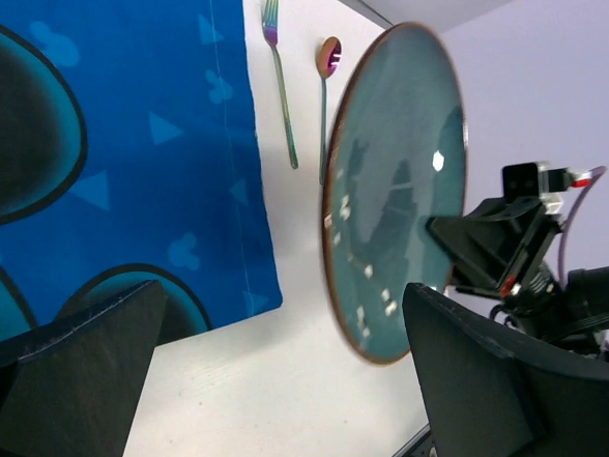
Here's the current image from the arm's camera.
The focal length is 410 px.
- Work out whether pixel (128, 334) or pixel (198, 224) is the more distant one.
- Pixel (198, 224)
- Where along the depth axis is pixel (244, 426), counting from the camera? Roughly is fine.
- 400 mm
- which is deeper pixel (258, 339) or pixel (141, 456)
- Pixel (258, 339)
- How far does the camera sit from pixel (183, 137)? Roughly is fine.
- 382 mm
